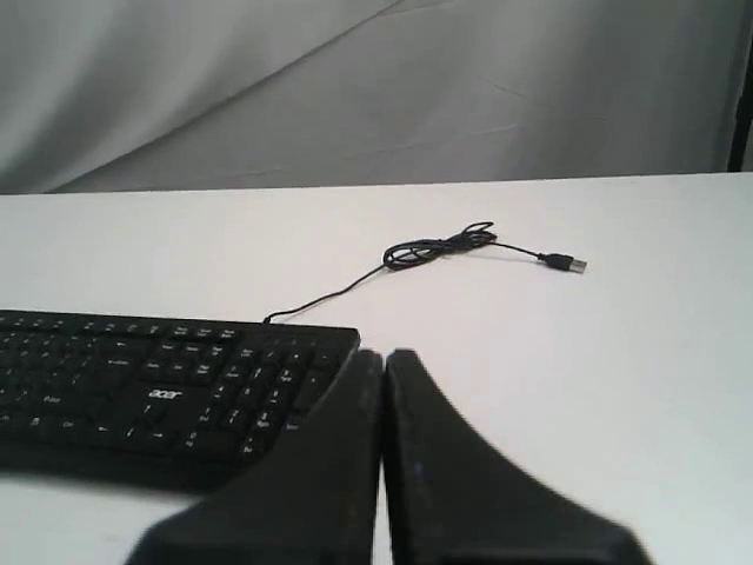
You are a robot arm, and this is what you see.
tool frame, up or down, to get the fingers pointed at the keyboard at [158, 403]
down
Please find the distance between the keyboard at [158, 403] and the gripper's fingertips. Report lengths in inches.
10.6 inches
